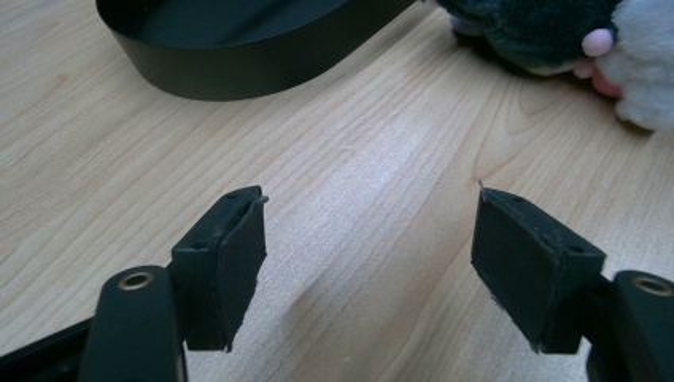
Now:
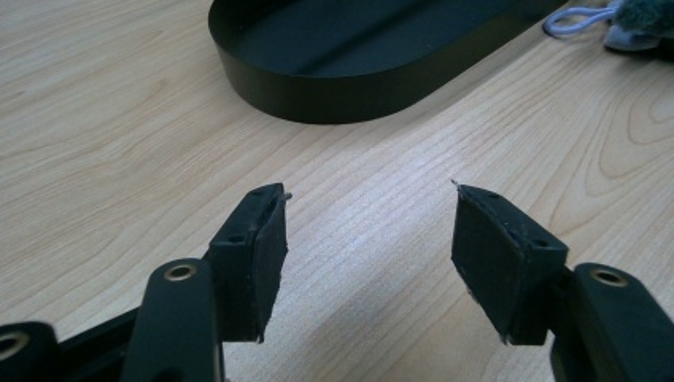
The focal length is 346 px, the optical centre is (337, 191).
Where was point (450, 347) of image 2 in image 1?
[381, 306]
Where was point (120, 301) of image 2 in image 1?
[21, 319]
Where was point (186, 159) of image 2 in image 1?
[92, 156]
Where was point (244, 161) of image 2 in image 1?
[155, 149]
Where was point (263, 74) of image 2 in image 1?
[160, 51]
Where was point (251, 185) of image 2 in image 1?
[165, 174]
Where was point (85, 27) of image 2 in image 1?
out of view
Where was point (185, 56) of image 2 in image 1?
[85, 47]
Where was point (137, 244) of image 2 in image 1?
[40, 253]
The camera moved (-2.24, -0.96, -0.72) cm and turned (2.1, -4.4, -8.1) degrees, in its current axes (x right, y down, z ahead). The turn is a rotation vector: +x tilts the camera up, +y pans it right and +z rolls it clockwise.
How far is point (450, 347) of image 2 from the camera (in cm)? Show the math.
In image 1: (381, 306)
Lens distortion: small
Corrected for the turn = (381, 306) rotated by (-2.1, 4.4, 8.1) degrees = (391, 329)
Disparity in x = 391 - 450 = -59 px
Pixels from centre = 391 - 337 = 54 px
Depth = (focal length × move right - pixels from centre × move ahead) / disparity = (346 × (-2.24) - 54 × (-0.72)) / (-59) = (-775.04 - (-38.88)) / (-59) = -736.16 / (-59) = 12.5 cm
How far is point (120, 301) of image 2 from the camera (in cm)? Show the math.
In image 1: (21, 319)
Lens distortion: small
Corrected for the turn = (21, 319) rotated by (-2.1, 4.4, 8.1) degrees = (49, 283)
Disparity in x = 49 - 120 = -71 px
Pixels from centre = 49 - 337 = -288 px
Depth = (focal length × move right - pixels from centre × move ahead) / disparity = (346 × (-2.24) - (-288) × (-0.72)) / (-71) = (-775.04 - 207.36) / (-71) = -982.4 / (-71) = 13.8 cm
